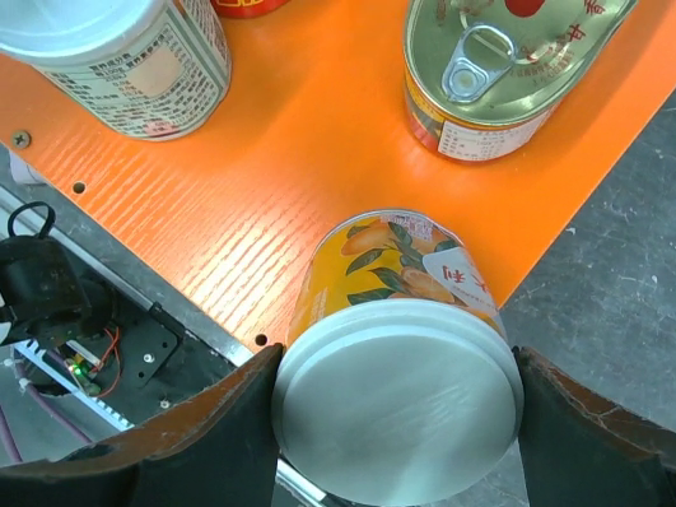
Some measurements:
For my lab report, what is the width of the lid seen at (397,404)? Tell me briefly.
6.1 centimetres or so.
Find the distance between the lid seen at (397,404) and the small white-lidded can seen at (145,64). Tell me briefly.
Estimated: 13.8 centimetres.
Report the depth value at the small white-lidded can seen at (145,64). Tell me briefly.
Close to 16.0 centimetres.
